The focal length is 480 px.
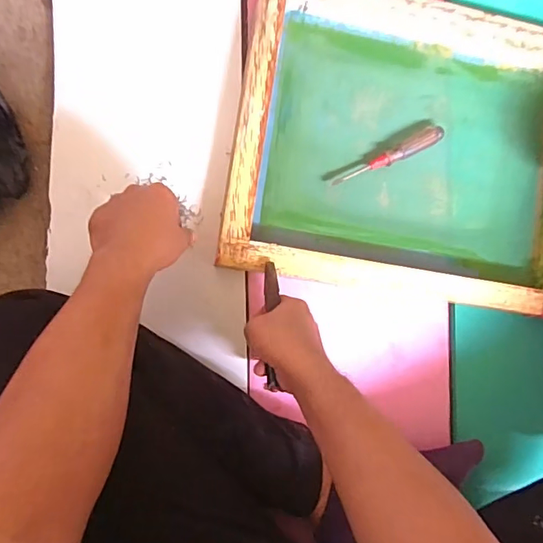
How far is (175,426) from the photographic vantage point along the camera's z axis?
49.9cm

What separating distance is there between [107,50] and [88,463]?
0.494 meters

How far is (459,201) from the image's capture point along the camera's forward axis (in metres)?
0.661

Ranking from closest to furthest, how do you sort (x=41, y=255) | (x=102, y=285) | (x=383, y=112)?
(x=102, y=285)
(x=41, y=255)
(x=383, y=112)

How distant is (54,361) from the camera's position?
0.356 m

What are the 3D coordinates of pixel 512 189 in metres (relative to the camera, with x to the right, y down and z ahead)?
(0.323, -0.108, 0.678)

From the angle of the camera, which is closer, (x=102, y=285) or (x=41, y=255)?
(x=102, y=285)

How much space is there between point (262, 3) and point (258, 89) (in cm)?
10.1

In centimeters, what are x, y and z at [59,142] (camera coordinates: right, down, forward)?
(-25.5, -15.3, 57.2)

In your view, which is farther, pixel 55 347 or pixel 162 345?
pixel 162 345

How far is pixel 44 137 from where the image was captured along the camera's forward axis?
58.5 centimetres

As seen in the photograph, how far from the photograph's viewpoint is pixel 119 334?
0.389 m

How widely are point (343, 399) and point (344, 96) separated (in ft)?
1.342

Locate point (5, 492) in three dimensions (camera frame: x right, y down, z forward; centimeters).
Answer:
(-17.1, 14.2, 28.9)

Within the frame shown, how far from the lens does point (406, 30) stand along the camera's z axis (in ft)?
2.128

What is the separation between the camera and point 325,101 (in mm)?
645

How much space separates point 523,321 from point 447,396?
147mm

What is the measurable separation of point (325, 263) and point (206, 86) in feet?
0.884

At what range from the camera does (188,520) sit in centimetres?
47.1

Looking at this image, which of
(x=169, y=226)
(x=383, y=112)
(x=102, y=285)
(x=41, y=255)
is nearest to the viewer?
(x=102, y=285)

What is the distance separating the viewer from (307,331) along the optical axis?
49.9cm

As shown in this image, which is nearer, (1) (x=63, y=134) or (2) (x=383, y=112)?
(1) (x=63, y=134)

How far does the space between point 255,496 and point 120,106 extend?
486mm
